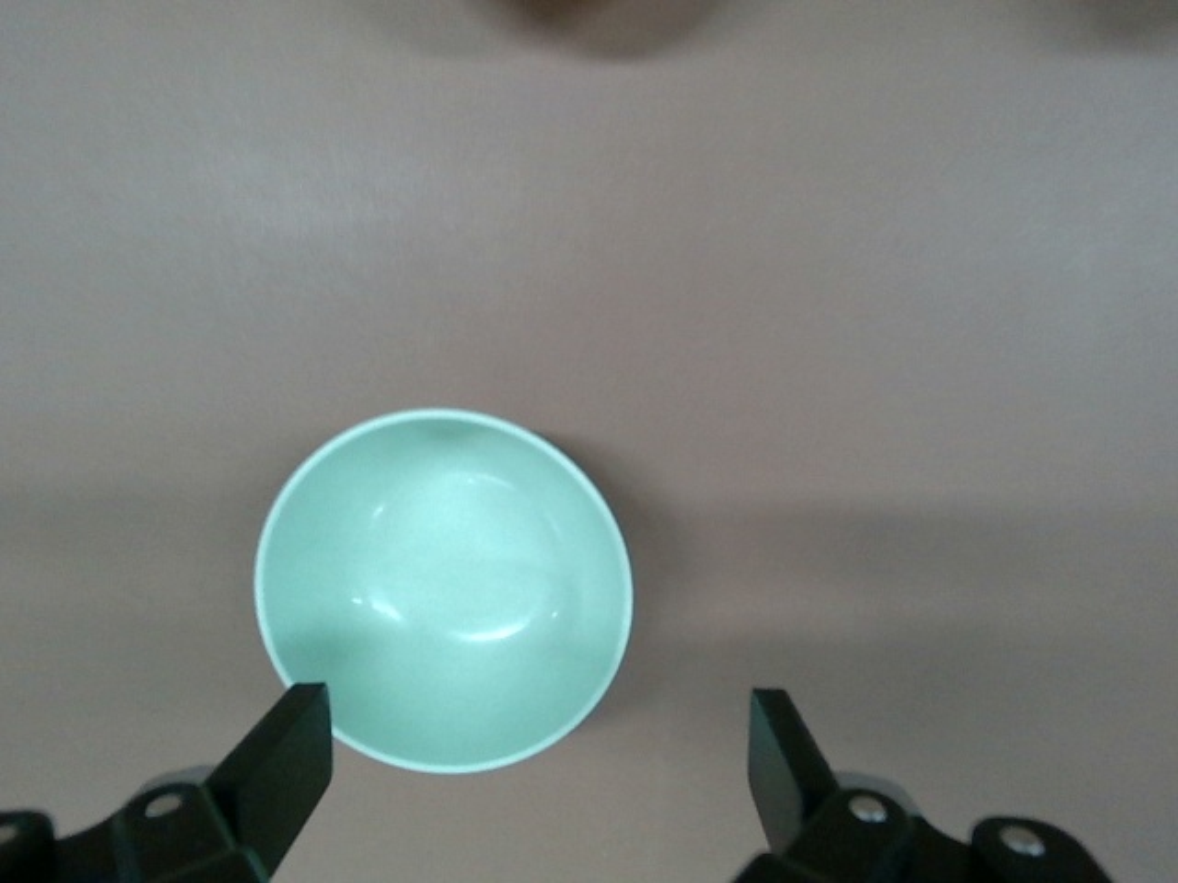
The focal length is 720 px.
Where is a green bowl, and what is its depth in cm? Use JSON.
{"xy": [444, 571], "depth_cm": 30.4}
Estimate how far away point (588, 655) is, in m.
0.275
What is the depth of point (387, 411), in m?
0.301
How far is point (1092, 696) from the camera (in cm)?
31.0
